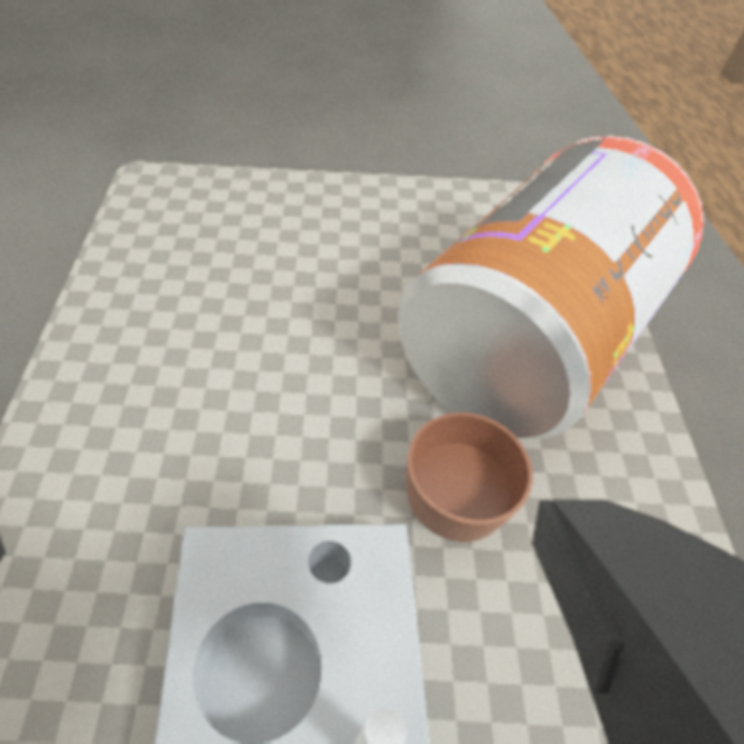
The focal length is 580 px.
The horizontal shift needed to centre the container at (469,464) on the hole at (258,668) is 9.1 centimetres.
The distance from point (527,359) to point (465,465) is 5.0 centimetres.
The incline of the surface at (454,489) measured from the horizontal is 0 deg.
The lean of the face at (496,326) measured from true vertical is 0 deg.
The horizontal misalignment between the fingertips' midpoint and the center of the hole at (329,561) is 2.6 centimetres.
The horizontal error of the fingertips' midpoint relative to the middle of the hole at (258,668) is 1.0 centimetres.
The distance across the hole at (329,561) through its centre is 1.3 centimetres.
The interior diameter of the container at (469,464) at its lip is 3.9 centimetres.
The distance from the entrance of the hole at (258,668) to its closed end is 1.6 centimetres.
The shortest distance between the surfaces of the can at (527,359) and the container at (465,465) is 0.5 centimetres.
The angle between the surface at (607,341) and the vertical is 32 deg.
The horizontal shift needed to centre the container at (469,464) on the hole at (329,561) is 5.7 centimetres.
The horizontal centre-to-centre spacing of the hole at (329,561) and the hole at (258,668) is 3.5 centimetres.
